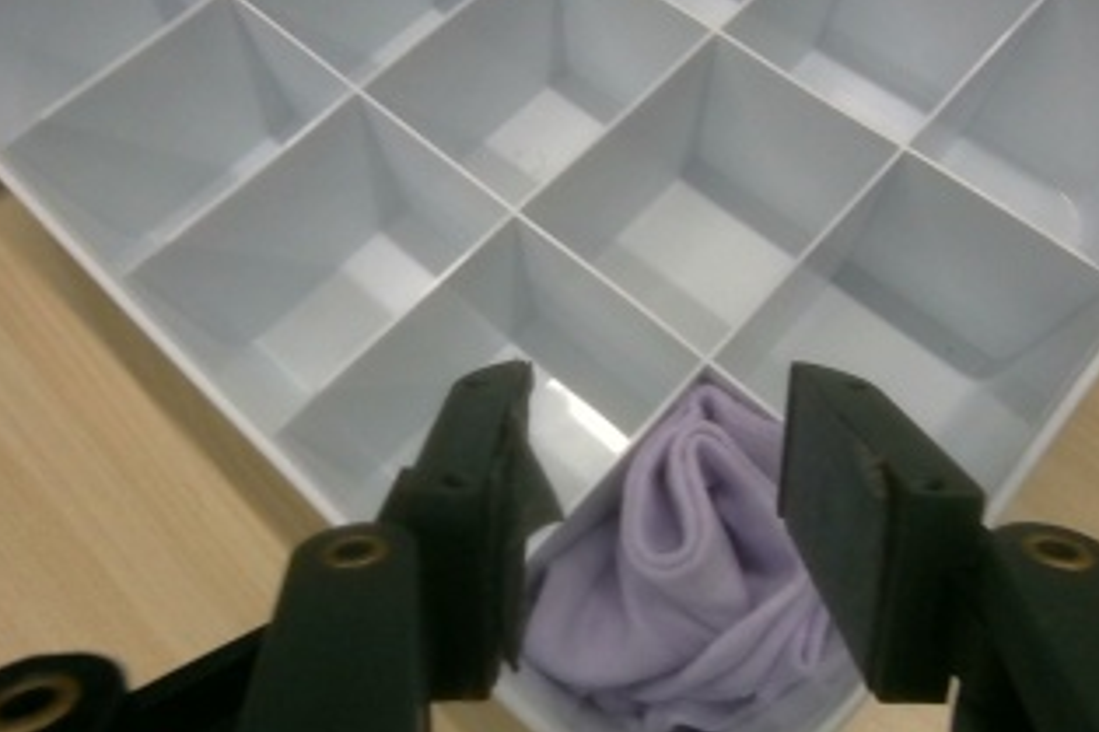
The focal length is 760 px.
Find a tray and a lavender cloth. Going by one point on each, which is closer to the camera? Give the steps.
Tray: pixel (656, 169), depth ≈ 24.1 cm
Lavender cloth: pixel (677, 628), depth ≈ 15.5 cm
Depths: 15.5 < 24.1
Closer: lavender cloth
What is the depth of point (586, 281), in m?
0.190
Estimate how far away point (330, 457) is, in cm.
19.6
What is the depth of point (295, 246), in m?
0.229
